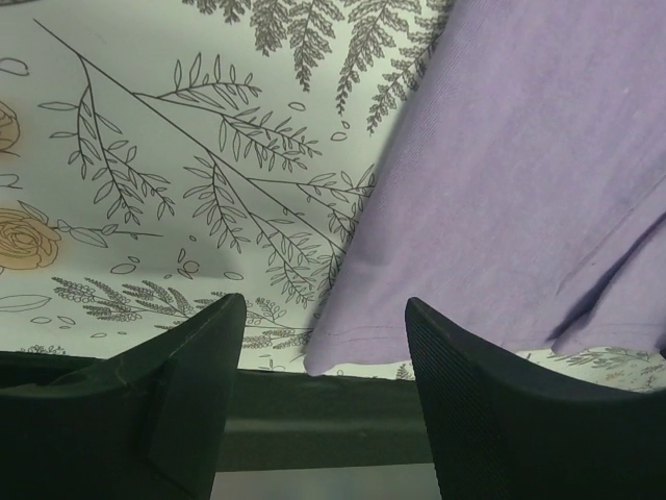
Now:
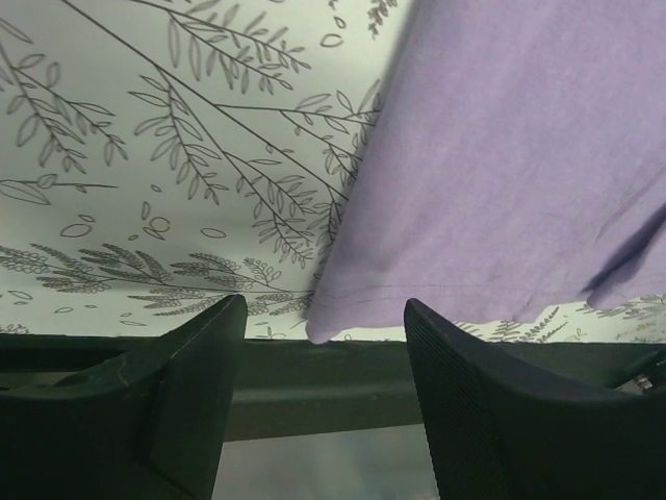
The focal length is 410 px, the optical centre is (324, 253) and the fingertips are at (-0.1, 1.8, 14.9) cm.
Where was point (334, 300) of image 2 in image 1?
[330, 337]
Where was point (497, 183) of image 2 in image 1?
[469, 245]
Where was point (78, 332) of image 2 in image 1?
[107, 356]
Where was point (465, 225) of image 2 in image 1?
[443, 278]
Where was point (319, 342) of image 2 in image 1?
[315, 374]
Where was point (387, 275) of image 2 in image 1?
[377, 317]
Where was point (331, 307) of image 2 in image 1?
[327, 343]
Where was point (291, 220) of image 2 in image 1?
[298, 268]
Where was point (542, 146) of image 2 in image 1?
[504, 217]
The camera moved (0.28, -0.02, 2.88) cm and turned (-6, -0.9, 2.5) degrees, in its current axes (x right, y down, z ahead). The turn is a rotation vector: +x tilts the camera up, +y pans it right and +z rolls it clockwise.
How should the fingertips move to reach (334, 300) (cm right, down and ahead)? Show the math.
In image 1: (330, 337)
Lens distortion: small
Corrected for the turn = (330, 337) rotated by (6, 0.9, -2.5) degrees = (339, 293)
Parallax in y = 293 - 300 = -7 px, too small to triangulate
Depth by eye ≈ 16.6 cm
Right of the camera = (x - centre x) * depth / focal length = (334 - 324) * 16.6 / 410 = 0.4 cm
Down from the camera = (y - centre y) * depth / focal length = (300 - 253) * 16.6 / 410 = 1.9 cm
From the fingertips = (right, down, depth) - fingertips = (0.4, 1.9, 16.6) - (-0.1, 1.8, 14.9) = (0.5, 0.1, 1.7) cm
Would closing now pinch that exact spot? maybe
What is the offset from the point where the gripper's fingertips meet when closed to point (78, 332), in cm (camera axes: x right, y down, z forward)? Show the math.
In image 1: (107, 356)
Lens distortion: small
Corrected for the turn = (107, 356) rotated by (6, 0.9, -2.5) degrees = (123, 320)
Parallax in x = 123 - 78 = 45 px
Pixels from centre = 123 - 324 = -201 px
Depth = (focal length * move right - pixels from centre * move ahead) / parallax = (410 * 0.28 - (-201) * 2.88) / 45 = (114.8 - (-578.88)) / 45 = 693.68 / 45 = 15.4 cm
Right of the camera ≈ -9.4 cm
Down from the camera ≈ 3.0 cm
From the fingertips = (right, down, depth) - fingertips = (-9.4, 3.0, 15.4) - (-0.1, 1.8, 14.9) = (-9.3, 1.2, 0.5) cm
Would closing now pinch that exact spot? no
